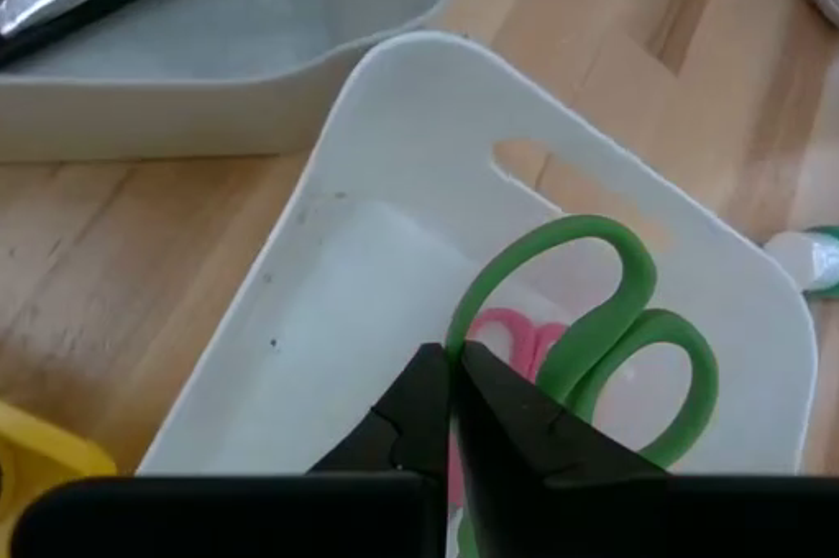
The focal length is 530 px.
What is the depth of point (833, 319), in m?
0.267
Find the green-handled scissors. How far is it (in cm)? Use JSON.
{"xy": [621, 327], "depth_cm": 10.5}
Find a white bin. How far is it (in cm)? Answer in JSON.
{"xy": [409, 207], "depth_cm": 18.0}
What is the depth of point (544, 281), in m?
0.196
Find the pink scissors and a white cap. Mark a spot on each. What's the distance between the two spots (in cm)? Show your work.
Pink scissors: pixel (532, 338), depth ≈ 19.4 cm
White cap: pixel (810, 253), depth ≈ 22.8 cm
Gap across the image ≈ 13.3 cm
Depth gap = 22.8 - 19.4 = 3.4 cm
Distance = sqrt(gap across the image^2 + depth gap^2) = sqrt(13.3^2 + 3.4^2) = 13.7 cm
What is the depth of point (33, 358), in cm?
14.4
